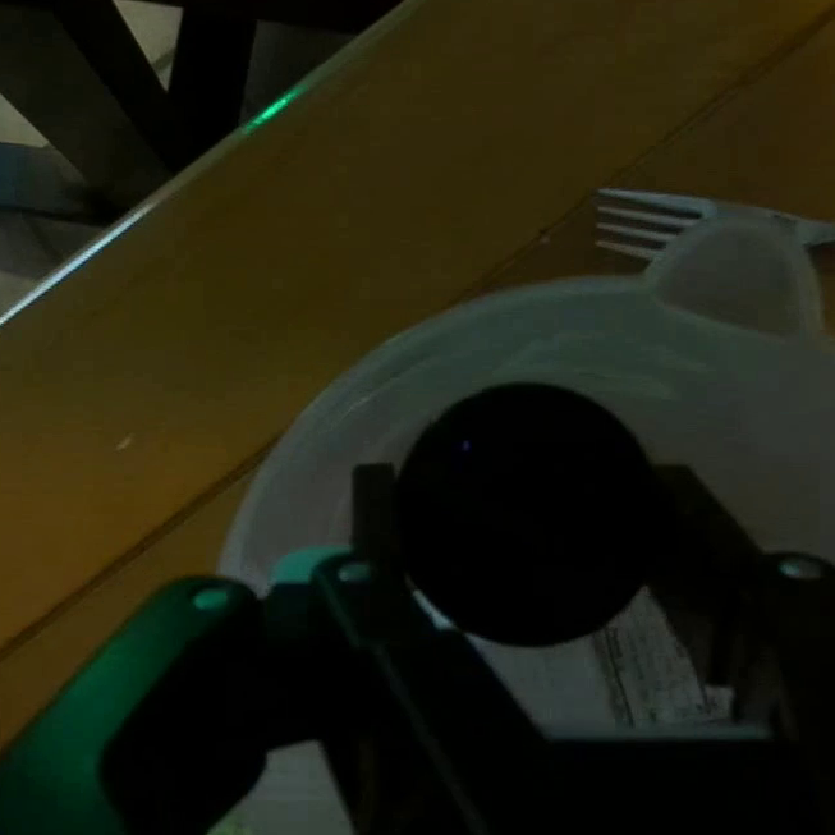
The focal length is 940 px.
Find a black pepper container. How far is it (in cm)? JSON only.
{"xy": [523, 504], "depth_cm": 15.9}
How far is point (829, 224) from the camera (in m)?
0.28
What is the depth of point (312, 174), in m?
0.29
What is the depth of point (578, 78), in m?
0.29
